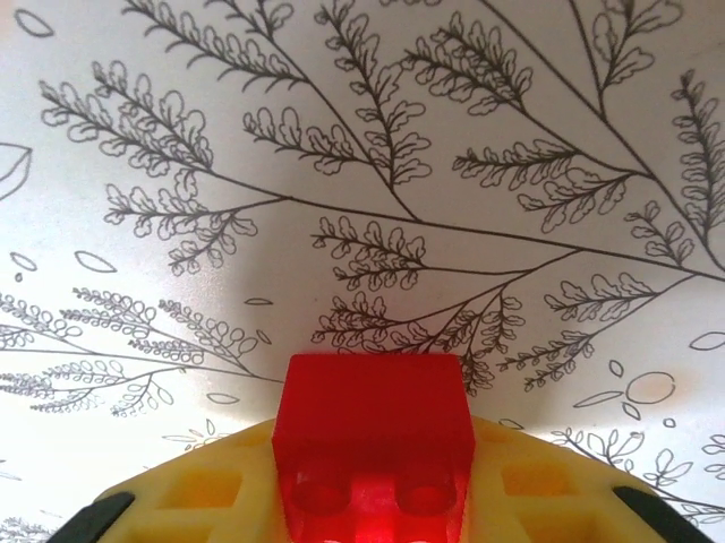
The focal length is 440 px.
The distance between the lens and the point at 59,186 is 7.0 centimetres.
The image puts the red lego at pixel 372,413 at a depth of 7.6 centimetres.
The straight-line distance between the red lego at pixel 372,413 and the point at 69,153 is 6.4 centimetres.
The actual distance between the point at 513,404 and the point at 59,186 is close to 9.2 centimetres.
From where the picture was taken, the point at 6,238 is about 7.6 centimetres away.
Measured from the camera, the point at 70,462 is 10.7 centimetres away.
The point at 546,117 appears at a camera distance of 6.2 centimetres.
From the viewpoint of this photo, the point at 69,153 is 6.8 centimetres away.
